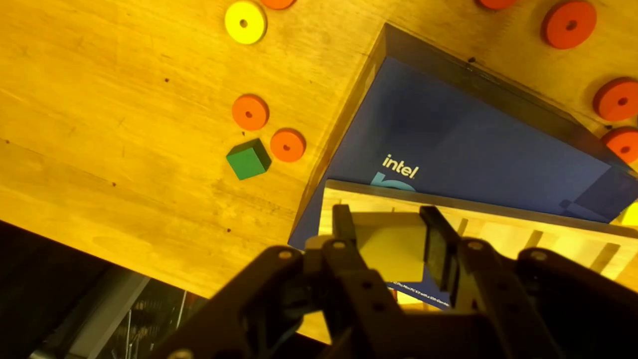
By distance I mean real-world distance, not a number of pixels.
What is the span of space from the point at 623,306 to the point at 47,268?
29.25 inches

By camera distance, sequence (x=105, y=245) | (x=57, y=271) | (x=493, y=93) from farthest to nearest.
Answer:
(x=57, y=271), (x=105, y=245), (x=493, y=93)

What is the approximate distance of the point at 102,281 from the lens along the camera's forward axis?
798 millimetres

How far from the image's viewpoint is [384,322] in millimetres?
83

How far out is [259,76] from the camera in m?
0.355

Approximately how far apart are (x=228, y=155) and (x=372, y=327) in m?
0.327

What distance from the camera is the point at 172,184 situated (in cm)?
44.3

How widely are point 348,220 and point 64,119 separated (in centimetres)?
41.0

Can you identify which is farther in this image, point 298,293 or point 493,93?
point 493,93

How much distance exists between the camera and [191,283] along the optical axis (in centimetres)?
53.6

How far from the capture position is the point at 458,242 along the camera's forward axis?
0.131 m

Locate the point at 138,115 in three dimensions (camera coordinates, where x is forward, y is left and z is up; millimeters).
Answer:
(399, 197, 72)

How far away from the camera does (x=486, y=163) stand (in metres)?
0.240

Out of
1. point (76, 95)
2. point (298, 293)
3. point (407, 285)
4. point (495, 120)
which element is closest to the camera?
point (298, 293)

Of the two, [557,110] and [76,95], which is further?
[76,95]

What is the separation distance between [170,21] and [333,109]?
0.171 metres

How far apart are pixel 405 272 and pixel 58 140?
17.62 inches

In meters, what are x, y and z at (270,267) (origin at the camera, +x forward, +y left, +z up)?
(0.113, 0.015, -0.026)

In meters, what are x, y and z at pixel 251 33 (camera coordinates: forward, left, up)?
(0.325, 0.060, 0.132)

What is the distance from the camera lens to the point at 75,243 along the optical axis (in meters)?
0.523

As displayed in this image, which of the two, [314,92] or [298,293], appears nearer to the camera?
[298,293]

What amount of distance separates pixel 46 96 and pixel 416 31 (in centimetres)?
39.4

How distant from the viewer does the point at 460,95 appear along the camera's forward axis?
0.219 m
